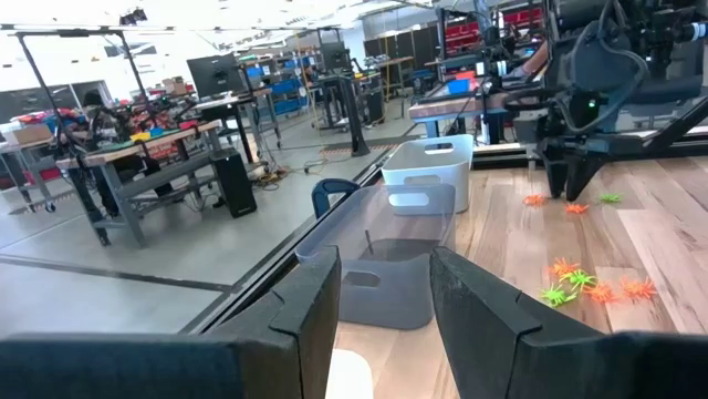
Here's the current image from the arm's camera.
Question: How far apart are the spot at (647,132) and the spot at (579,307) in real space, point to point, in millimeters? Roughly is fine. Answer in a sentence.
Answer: Measured in 3D, the distance from the spot at (647,132) to the spot at (579,307) is 514 millimeters.

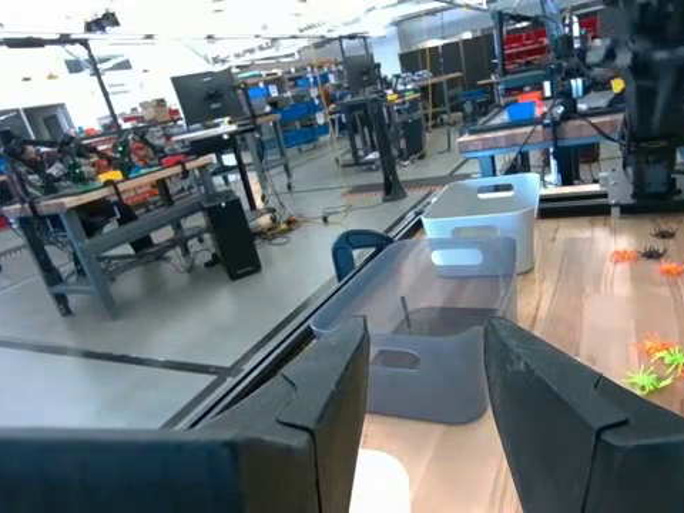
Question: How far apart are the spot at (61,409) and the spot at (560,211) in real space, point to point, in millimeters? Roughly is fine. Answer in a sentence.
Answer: Measured in 3D, the distance from the spot at (61,409) to the spot at (560,211) is 2463 millimeters.

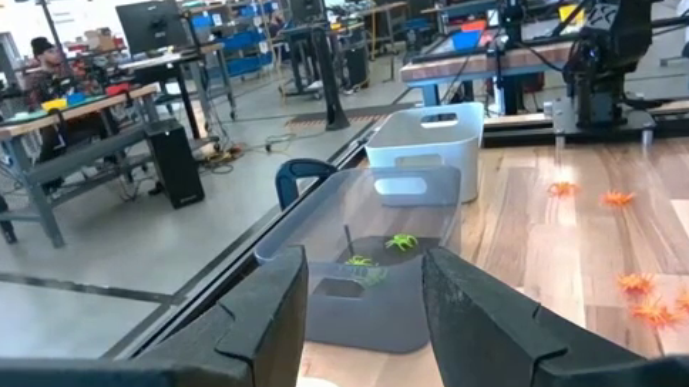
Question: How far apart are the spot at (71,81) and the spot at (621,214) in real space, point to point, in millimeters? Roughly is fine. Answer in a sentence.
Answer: Measured in 3D, the distance from the spot at (71,81) to the spot at (621,214) is 3793 millimeters.

